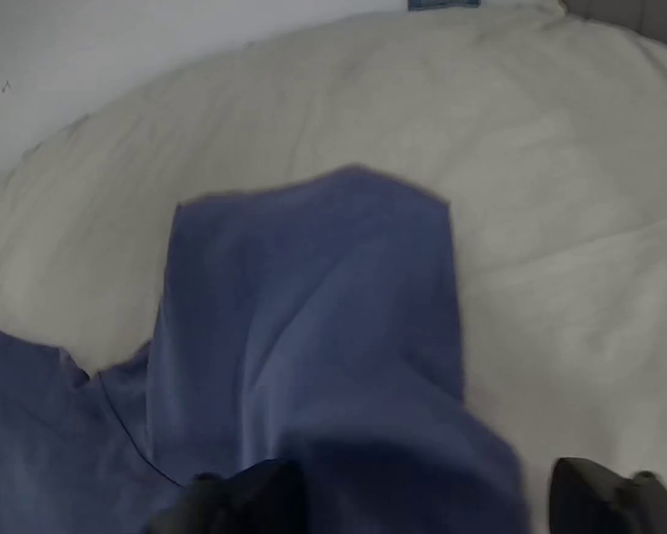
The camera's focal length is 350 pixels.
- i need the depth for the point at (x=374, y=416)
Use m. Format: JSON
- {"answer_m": 0.115}
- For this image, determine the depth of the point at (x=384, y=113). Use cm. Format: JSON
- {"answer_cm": 25.7}
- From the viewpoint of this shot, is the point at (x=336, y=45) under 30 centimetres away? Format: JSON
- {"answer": false}
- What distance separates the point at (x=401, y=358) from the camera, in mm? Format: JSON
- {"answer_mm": 133}
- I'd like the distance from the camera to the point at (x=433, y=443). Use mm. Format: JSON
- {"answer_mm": 106}
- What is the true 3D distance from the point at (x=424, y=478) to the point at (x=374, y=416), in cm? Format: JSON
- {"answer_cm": 2.9}
